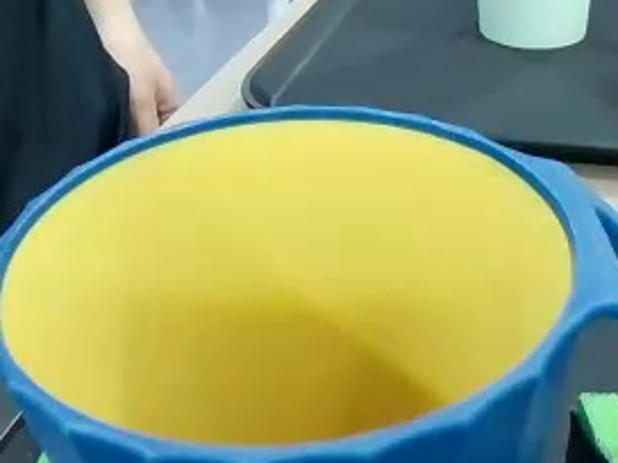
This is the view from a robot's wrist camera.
Question: distance camera the surface at x=471, y=228
Use mm.
Answer: About 128 millimetres.

Question: What's the camera depth reading for the surface at x=351, y=28, in mm?
Answer: About 502 millimetres.

Question: what is distance of the mug near x=321, y=414 to the camera
Use mm.
Answer: About 154 millimetres.

